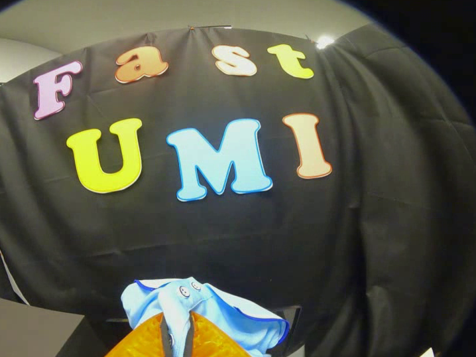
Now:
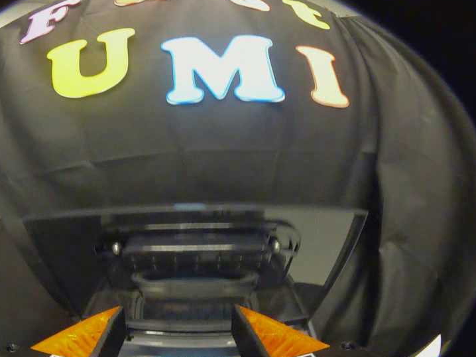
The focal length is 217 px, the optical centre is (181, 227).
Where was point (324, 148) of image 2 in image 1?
[310, 220]
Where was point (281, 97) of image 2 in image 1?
[270, 186]
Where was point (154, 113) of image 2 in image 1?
[168, 209]
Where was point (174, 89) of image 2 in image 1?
[182, 187]
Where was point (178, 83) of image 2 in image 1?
[185, 181]
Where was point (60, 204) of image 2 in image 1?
[96, 281]
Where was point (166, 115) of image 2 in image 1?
[177, 211]
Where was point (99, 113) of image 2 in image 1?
[122, 209]
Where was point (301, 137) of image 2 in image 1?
[290, 215]
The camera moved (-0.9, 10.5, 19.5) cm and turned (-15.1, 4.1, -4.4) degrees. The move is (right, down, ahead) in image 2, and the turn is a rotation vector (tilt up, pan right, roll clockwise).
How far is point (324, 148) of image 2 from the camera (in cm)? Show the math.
In image 1: (310, 220)
Lens distortion: too large to triangulate
Depth ≈ 56.4 cm
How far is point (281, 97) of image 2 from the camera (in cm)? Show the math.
In image 1: (270, 186)
Lens distortion: too large to triangulate
Depth ≈ 49.0 cm
